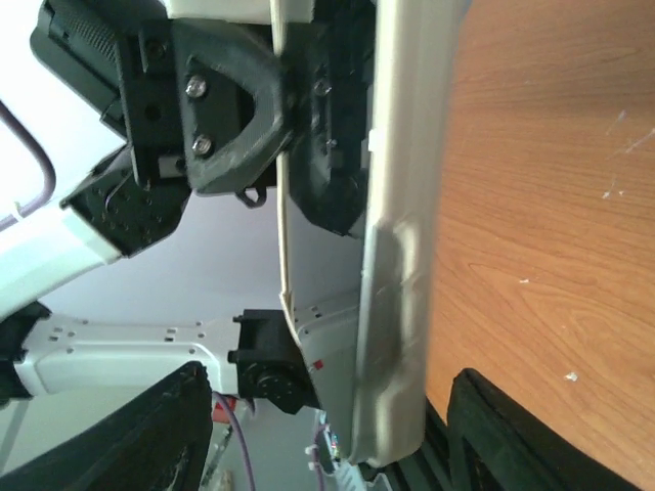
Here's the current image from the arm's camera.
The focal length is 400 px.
quick q: pixel (x=550, y=59) farther from cam than pixel (x=298, y=49)?
A: No B: Yes
B
What's the straight distance from pixel (x=296, y=460) over to pixel (x=205, y=198)?
A: 1239 mm B: 713 mm C: 410 mm D: 2154 mm
C
camera to pixel (x=206, y=316) distance pls
A: 724 mm B: 2731 mm C: 1406 mm D: 373 mm
A
Please determine how far apart pixel (x=119, y=355) and pixel (x=550, y=59) are.
A: 304 mm B: 489 mm
B
camera to pixel (x=119, y=355) distance pls
A: 358 mm B: 536 mm C: 801 mm D: 1198 mm
A
Compared with pixel (x=205, y=198), is pixel (x=296, y=460) closer to the camera?
A: Yes B: No
A
How far does the camera sit from pixel (x=39, y=75)?
A: 535 mm B: 275 mm
A
